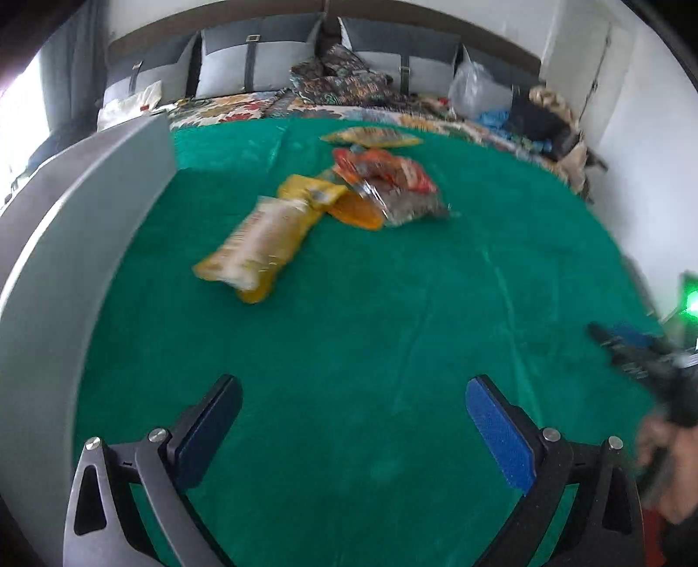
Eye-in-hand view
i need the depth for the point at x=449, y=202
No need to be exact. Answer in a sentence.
From where the picture was taken, the point at x=449, y=202 is about 12 inches away.
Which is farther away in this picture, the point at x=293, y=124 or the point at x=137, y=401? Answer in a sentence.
Ranking the point at x=293, y=124 and the point at x=137, y=401 by depth, the farther comes out as the point at x=293, y=124.
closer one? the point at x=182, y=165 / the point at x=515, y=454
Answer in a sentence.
Depth-wise, of the point at x=182, y=165 and the point at x=515, y=454, the nearer is the point at x=515, y=454.
